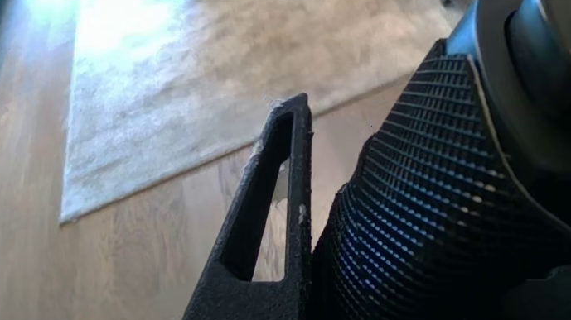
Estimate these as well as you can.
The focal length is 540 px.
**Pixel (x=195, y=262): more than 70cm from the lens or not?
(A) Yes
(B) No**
A

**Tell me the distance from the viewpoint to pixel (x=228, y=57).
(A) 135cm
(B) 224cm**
B

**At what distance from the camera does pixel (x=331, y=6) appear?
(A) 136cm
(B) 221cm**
B

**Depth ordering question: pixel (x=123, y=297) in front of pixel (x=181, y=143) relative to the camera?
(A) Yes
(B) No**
A

